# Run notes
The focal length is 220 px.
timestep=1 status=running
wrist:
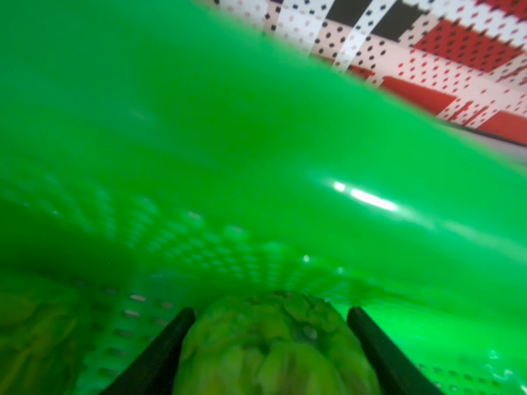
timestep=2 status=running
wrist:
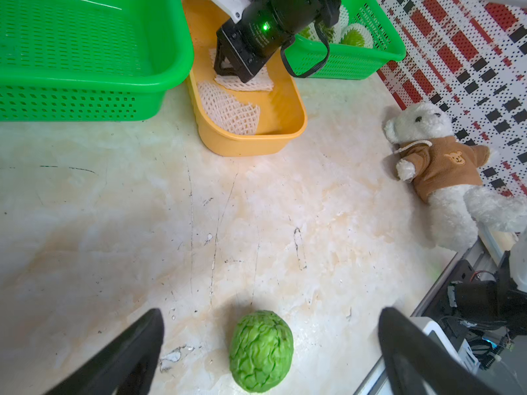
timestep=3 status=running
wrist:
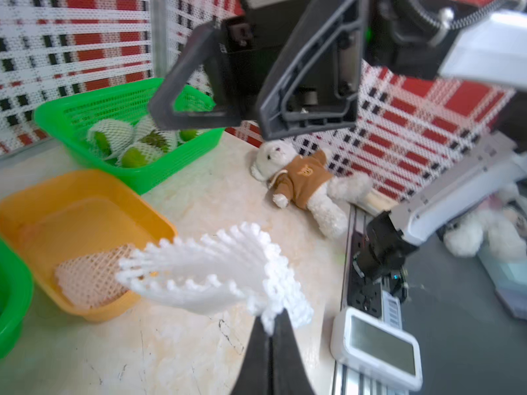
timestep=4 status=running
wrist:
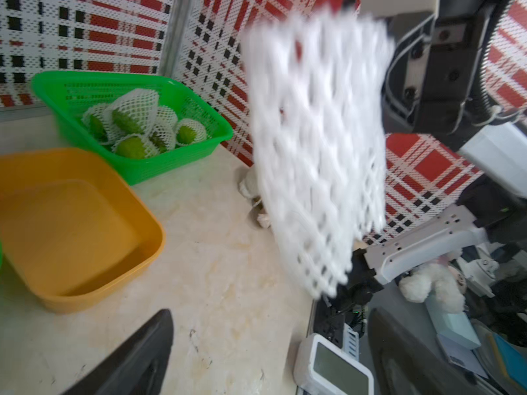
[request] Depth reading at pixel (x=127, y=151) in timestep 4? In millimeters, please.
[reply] 438 mm.
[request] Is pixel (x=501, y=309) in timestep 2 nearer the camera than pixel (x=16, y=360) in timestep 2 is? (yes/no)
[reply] No.
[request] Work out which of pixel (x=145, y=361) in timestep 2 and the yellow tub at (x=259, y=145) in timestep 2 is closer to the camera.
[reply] Pixel (x=145, y=361) in timestep 2.
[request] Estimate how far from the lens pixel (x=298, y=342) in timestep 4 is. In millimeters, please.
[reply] 435 mm.
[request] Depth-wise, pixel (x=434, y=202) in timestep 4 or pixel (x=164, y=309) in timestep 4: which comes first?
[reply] Pixel (x=164, y=309) in timestep 4.
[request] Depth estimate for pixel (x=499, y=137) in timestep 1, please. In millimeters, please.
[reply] 212 mm.
